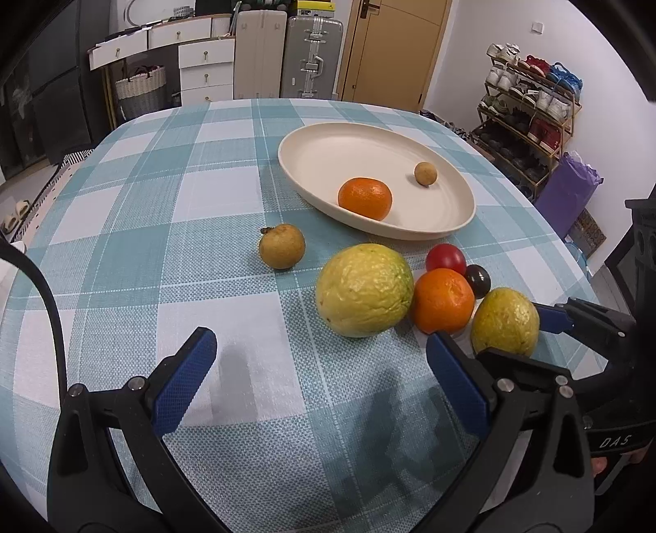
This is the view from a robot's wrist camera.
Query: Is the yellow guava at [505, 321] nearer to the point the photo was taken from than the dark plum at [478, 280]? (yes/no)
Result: Yes
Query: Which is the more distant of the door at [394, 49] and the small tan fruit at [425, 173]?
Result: The farther one is the door.
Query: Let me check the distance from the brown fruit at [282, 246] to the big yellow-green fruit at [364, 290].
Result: About 73 mm, straight-line.
